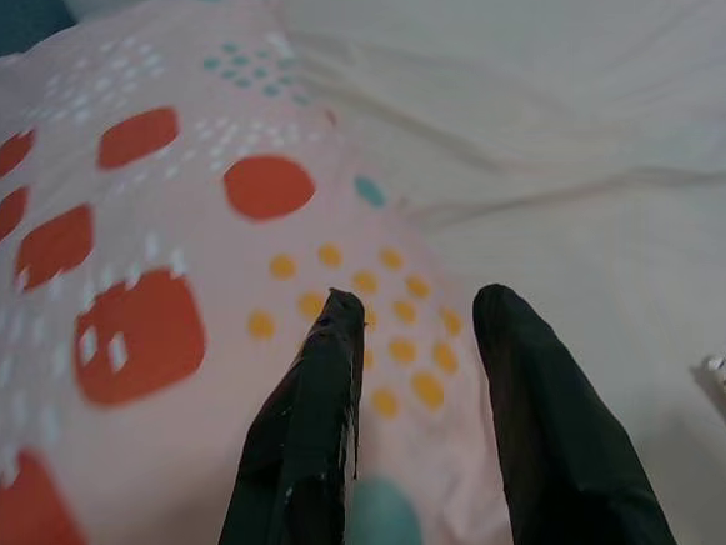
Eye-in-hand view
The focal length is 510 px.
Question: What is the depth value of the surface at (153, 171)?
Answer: I'd estimate 32.4 cm.

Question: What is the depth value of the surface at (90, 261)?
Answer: I'd estimate 28.6 cm.

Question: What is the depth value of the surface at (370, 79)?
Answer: I'd estimate 59.6 cm.

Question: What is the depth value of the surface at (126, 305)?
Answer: I'd estimate 26.2 cm.

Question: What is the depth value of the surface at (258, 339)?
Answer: I'd estimate 24.7 cm.

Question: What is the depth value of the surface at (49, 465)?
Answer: I'd estimate 23.1 cm.

